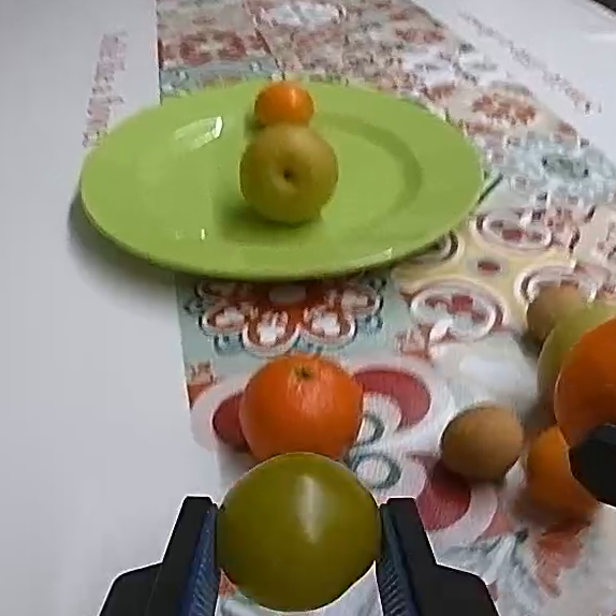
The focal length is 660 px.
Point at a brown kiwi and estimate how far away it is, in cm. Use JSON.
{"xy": [482, 441], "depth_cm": 21.1}
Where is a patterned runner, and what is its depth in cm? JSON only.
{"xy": [574, 254], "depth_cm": 32.0}
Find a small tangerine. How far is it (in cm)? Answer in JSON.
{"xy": [284, 103], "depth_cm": 38.4}
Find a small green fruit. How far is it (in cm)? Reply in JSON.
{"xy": [298, 531], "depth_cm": 10.8}
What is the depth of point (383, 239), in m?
0.296
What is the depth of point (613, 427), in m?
0.116
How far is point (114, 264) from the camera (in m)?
0.315
